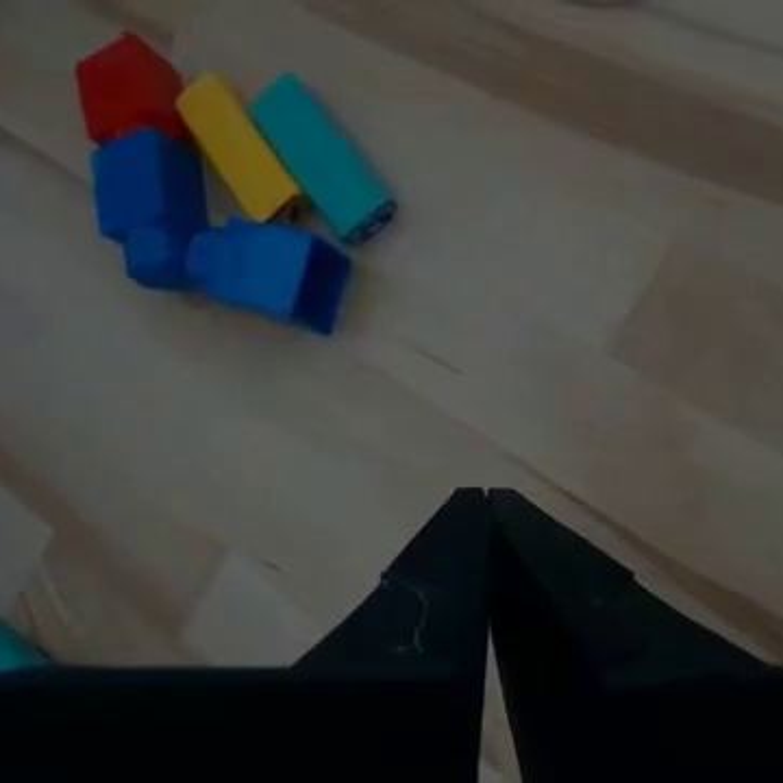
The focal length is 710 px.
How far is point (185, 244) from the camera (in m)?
0.281
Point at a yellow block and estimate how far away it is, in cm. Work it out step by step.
Position in the image: (214, 116)
Opposite edges: (214, 164), (259, 134)
Span in pixels = √((259 − 214)² + (164 − 134)²) = 54 px
Real span ≈ 2.2 cm
Distance = focal length × real span ÷ span in pixels = 710 × 2.2 ÷ 54 = 28.9 cm
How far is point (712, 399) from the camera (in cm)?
22.8
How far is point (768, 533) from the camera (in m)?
0.217
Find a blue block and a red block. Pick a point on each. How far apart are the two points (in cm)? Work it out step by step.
Blue block: pixel (336, 175), depth ≈ 26.7 cm
Red block: pixel (127, 77), depth ≈ 28.7 cm
Gap in the image plane ≈ 10.0 cm
Depth gap = 28.7 − 26.7 = 2.0 cm
Distance = √(gap in the image plane² + depth gap²) = √(10.0² + 2.0²) = 10.2 cm
